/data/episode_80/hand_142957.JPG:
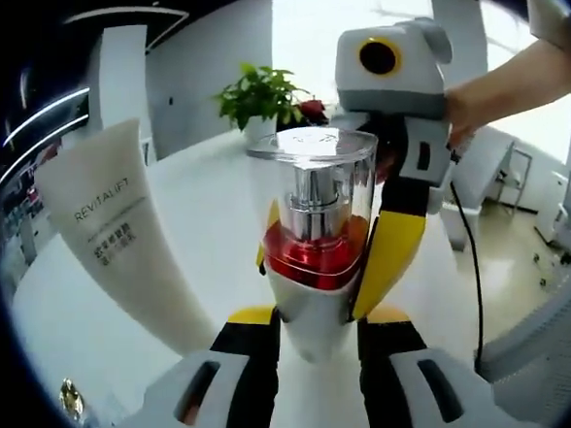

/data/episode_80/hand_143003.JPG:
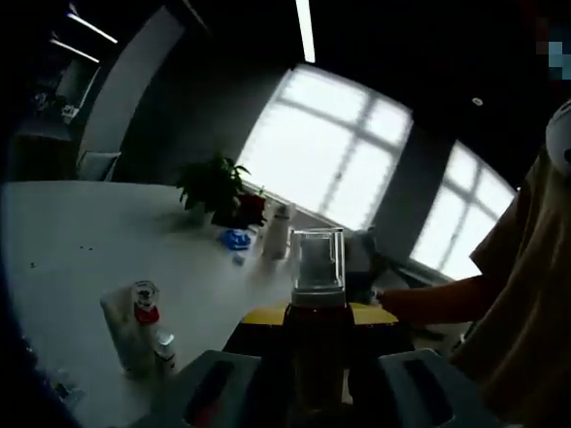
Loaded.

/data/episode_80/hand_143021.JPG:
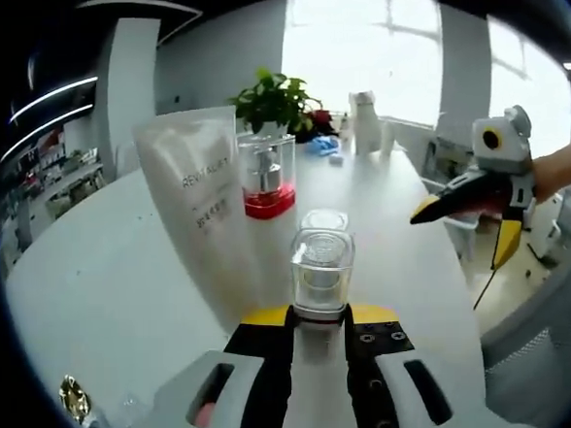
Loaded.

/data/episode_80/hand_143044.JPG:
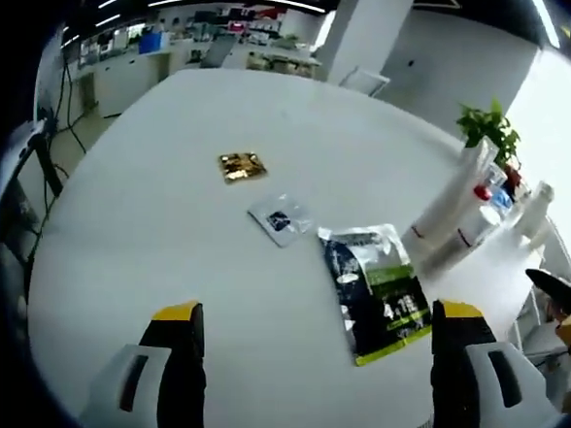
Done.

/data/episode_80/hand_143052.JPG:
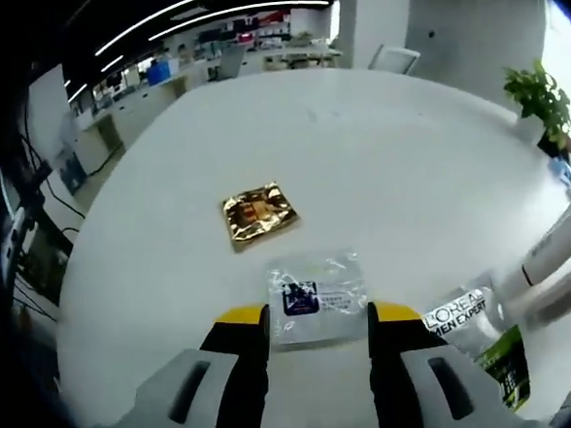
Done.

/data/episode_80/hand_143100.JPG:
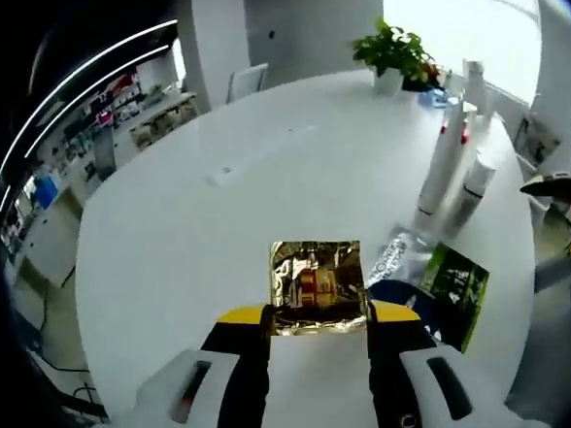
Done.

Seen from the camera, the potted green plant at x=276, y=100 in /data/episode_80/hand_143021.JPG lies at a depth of 30 in.
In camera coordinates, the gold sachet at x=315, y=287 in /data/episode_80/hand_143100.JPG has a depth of 5 in.
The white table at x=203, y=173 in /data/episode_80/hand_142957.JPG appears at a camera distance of 23 in.
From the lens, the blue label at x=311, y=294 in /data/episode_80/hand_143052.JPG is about 5 in away.
